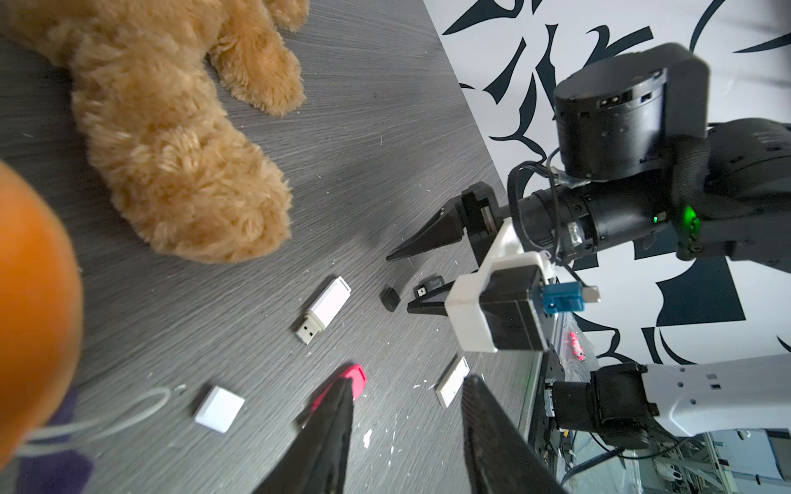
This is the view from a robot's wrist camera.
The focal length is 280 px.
the teddy bear at (x=201, y=194) horizontal offset from tool tip (cm; positive means right) = -8.3
the small white cap at (x=218, y=410) horizontal offset from tool tip (cm; count right as positive) = -9.8
the white usb drive at (x=333, y=297) horizontal offset from tool tip (cm; use signs: + is right) = -5.4
the small white cap at (x=218, y=410) range from camera (cm) = 14.6
